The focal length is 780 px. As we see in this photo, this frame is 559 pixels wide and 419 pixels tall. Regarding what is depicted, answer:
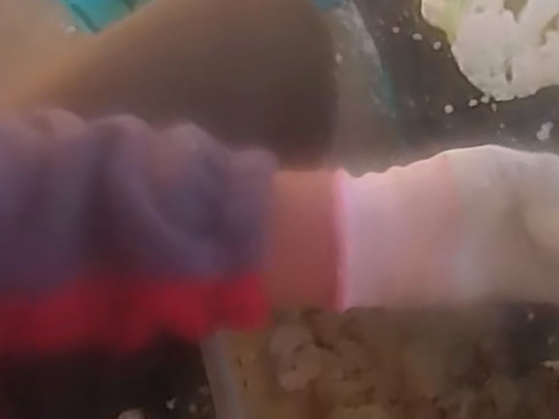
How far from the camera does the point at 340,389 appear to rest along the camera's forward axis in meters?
0.546

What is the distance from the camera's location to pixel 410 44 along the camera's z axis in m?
0.490

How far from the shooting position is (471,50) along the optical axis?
436 millimetres

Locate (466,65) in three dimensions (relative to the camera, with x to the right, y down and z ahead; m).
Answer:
(0.109, -0.083, 0.443)

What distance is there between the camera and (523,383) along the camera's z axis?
0.577 meters

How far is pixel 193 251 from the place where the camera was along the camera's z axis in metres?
0.335

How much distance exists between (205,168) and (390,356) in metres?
0.277

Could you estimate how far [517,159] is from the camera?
34.0 cm

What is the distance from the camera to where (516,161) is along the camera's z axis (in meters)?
0.339

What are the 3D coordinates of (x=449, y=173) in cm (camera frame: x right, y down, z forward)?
(7.7, -1.6, 34.6)

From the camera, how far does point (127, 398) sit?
2.705 feet

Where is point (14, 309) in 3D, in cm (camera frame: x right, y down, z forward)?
(-10.4, 4.2, 35.3)

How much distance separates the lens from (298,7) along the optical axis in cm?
49.9
